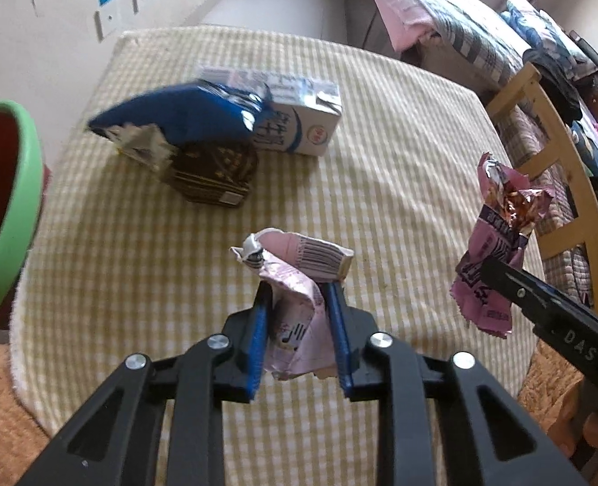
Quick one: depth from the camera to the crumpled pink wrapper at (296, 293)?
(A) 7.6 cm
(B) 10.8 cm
B
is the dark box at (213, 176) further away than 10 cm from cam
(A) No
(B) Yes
B
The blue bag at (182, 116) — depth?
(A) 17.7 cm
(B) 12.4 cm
B
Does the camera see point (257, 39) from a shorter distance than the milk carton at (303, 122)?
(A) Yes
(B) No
B
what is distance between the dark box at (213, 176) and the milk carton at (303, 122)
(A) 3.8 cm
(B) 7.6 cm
B
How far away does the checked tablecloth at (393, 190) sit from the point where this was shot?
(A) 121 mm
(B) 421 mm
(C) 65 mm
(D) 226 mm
D
